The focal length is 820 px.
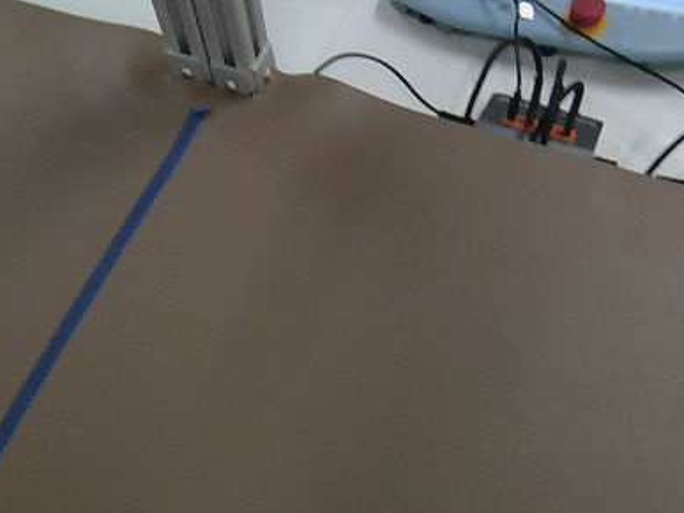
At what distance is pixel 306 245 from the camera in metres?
0.500

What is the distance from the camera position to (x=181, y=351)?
0.470 meters

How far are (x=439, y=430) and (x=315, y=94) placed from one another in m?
0.246

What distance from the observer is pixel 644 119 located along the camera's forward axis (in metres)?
0.655

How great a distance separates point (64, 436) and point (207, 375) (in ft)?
0.269

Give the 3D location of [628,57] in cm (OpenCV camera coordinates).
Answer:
(23.3, -16.2, 65.9)

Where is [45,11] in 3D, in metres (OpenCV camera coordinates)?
(-0.216, -0.178, 0.612)

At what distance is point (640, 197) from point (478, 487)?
21.1 centimetres

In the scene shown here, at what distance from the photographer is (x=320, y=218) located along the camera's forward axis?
0.508 meters

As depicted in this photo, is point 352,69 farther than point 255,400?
Yes

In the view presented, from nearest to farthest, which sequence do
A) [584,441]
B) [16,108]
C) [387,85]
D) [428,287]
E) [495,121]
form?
[584,441]
[428,287]
[16,108]
[495,121]
[387,85]

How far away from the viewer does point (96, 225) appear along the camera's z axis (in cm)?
51.6

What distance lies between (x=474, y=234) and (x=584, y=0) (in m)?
0.278

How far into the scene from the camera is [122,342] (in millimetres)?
475

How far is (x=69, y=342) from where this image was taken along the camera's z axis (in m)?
0.477

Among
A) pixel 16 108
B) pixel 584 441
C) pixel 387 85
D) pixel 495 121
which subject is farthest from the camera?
pixel 387 85

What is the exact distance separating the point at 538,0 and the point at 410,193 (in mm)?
276

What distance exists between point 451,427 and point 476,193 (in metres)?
0.153

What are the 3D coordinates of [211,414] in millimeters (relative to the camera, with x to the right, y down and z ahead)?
(-71, 87, 449)

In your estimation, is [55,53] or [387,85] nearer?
[55,53]

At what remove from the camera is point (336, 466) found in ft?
1.409

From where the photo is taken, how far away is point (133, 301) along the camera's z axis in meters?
0.488

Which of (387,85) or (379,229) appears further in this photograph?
(387,85)
